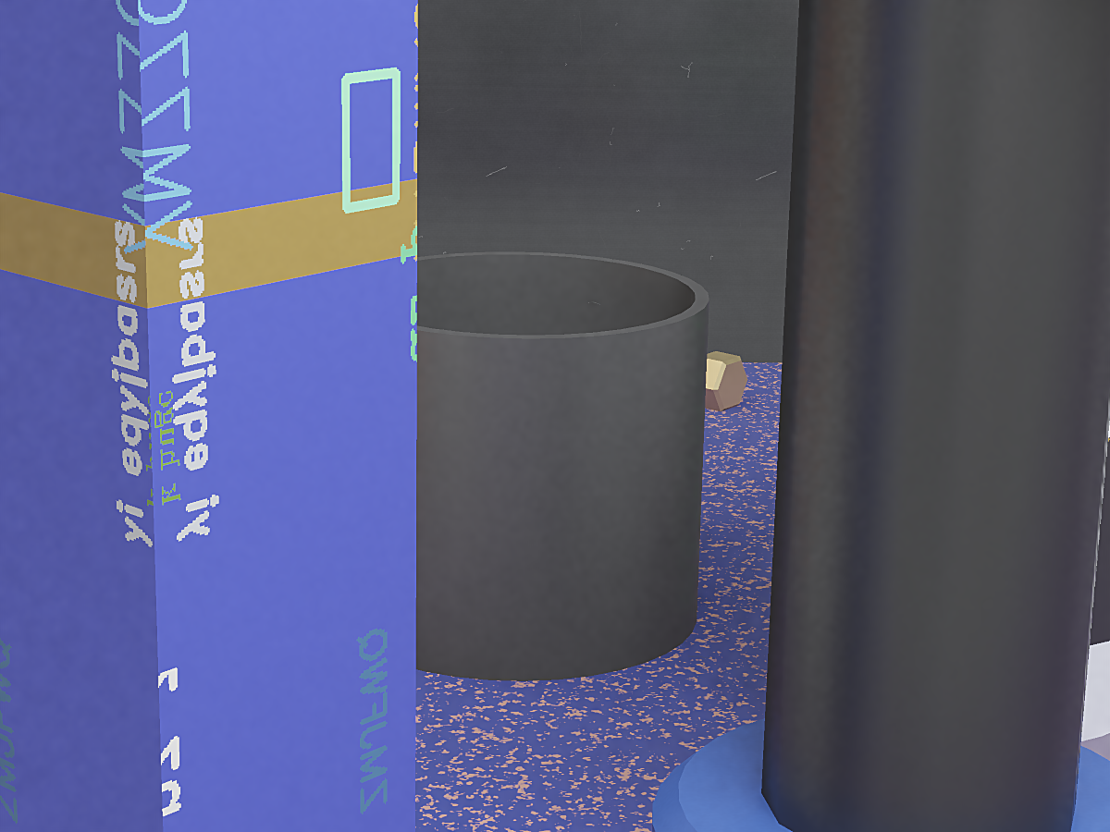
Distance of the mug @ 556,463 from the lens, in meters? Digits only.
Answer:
0.487
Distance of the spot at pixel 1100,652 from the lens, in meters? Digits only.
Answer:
0.435
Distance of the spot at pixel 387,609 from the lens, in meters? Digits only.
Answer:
0.285
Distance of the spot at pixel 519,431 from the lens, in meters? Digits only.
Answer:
0.484
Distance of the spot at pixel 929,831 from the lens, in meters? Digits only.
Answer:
0.342
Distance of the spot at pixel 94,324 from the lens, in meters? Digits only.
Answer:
0.254
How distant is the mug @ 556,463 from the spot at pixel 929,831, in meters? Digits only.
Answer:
0.163
